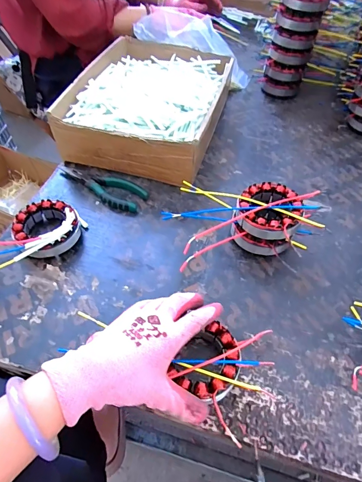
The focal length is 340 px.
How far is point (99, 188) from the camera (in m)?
0.530
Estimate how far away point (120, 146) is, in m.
0.577
